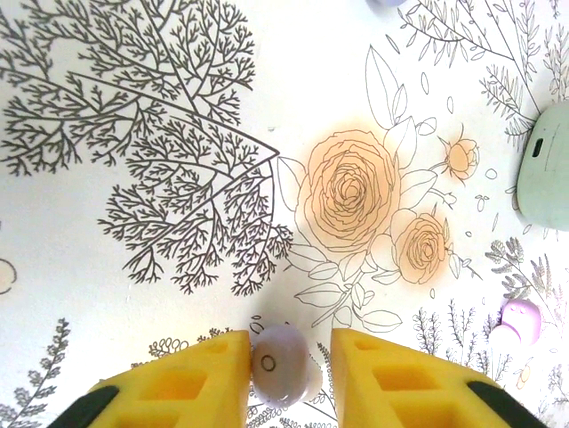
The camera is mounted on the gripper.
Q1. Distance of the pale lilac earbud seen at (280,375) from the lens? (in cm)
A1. 8.8

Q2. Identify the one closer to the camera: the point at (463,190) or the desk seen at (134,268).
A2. desk seen at (134,268)

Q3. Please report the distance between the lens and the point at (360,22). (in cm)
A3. 10.3

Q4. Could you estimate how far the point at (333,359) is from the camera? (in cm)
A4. 9.1

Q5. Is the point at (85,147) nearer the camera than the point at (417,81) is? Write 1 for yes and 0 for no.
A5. 1

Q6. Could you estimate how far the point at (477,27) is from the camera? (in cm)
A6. 12.9

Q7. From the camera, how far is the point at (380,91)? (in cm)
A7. 11.0

